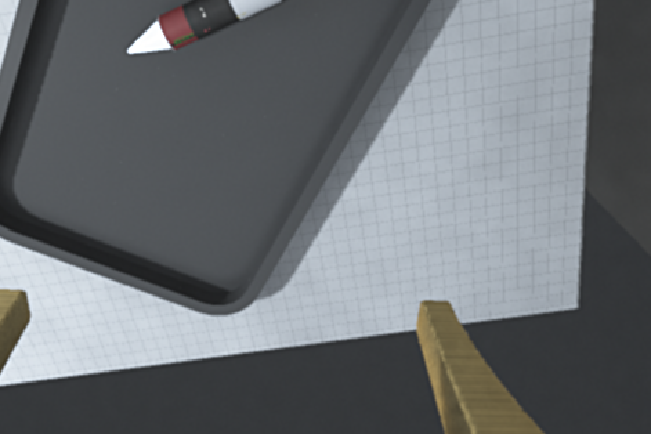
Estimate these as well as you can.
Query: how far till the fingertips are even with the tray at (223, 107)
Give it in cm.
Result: 19.4 cm.
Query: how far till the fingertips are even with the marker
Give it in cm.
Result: 17.5 cm.
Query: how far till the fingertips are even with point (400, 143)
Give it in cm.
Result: 19.7 cm.
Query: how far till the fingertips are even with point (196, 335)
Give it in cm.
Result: 19.9 cm.
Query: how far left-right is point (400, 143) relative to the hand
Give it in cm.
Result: Right by 7.8 cm.
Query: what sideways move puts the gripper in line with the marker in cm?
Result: Left by 1.7 cm.
